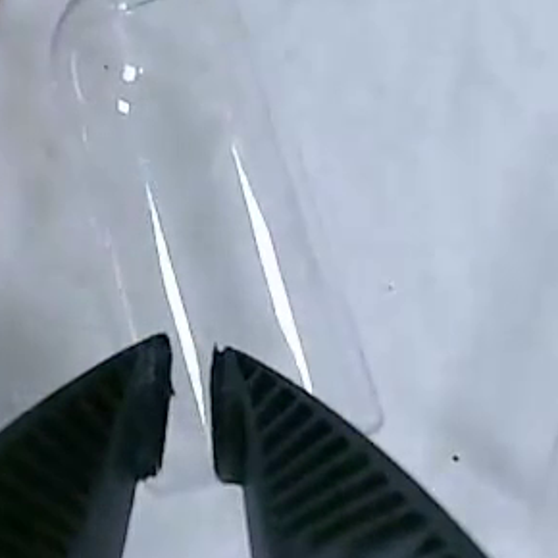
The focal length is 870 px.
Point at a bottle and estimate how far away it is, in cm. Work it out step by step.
Pixel: (208, 237)
Endpoints: (95, 218), (284, 160)
Apparent span = √((284 - 95)² + (218 - 160)²) = 198 px
Actual span ≈ 4.6 cm
Depth = focal length · actual span / apparent span = 870 · 4.6 / 198 = 20.2 cm
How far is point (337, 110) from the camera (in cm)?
20.8
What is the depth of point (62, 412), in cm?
11.8
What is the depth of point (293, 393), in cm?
12.5
